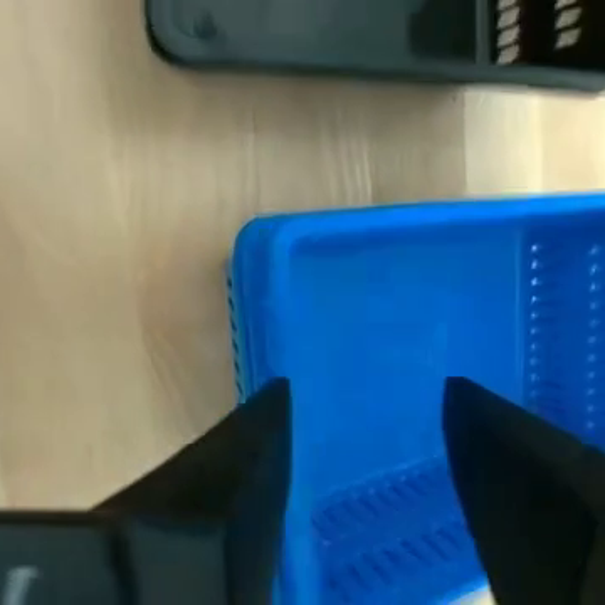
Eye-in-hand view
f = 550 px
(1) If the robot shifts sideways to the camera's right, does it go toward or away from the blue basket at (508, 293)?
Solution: toward
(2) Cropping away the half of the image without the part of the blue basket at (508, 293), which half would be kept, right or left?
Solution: right
